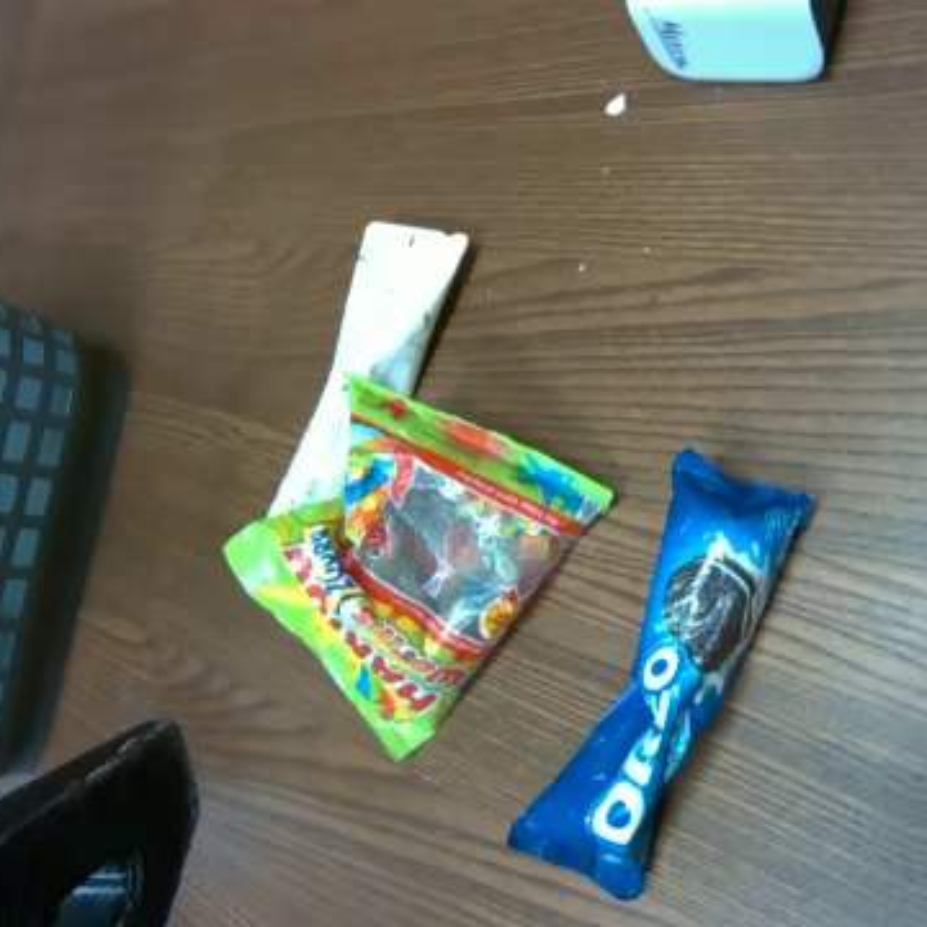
| camera-to-white tube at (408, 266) distance | 47.9 centimetres |
| jaw tip to the blue Oreo pack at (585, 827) distance | 26.7 centimetres |
| the white tube side-to-side offset from the gripper axis | Left: 10.8 centimetres |
